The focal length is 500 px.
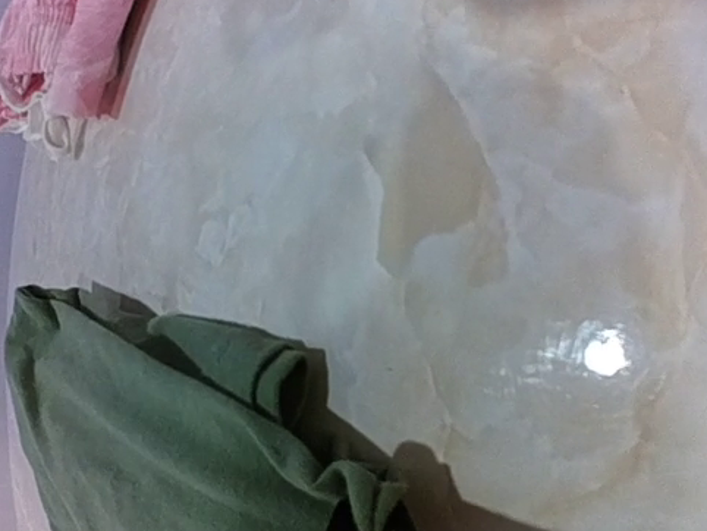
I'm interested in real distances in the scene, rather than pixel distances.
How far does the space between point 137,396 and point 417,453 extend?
0.327 ft

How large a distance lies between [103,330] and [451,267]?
0.457ft

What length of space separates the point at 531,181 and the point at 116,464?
16.6cm

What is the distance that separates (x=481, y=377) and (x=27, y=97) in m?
0.335

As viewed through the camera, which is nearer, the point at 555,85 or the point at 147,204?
the point at 555,85

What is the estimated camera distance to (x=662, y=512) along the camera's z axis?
6.1 centimetres

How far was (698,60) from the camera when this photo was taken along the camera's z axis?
0.062 m

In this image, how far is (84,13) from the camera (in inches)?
7.91

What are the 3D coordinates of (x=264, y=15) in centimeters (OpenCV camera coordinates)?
(-2.9, -7.9, 14.4)

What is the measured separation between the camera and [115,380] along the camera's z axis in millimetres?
161

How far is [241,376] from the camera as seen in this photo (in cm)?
12.0

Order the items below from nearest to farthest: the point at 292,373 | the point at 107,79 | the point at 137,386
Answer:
the point at 292,373 → the point at 137,386 → the point at 107,79

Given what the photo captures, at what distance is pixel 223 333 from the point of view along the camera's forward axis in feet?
0.434

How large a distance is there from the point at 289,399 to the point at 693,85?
0.348 ft

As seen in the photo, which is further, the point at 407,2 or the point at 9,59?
the point at 9,59

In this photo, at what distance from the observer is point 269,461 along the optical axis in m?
0.109

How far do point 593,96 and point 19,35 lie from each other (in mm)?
343

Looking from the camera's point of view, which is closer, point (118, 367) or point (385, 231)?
point (385, 231)

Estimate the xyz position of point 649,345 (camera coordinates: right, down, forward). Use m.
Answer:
(0.045, 0.012, 0.067)

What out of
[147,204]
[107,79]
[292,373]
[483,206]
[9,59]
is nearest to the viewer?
[483,206]

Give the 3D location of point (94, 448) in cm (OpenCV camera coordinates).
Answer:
(-10.2, 7.1, 17.0)

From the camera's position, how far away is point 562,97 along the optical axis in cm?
7.9

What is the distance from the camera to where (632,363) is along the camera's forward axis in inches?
2.69
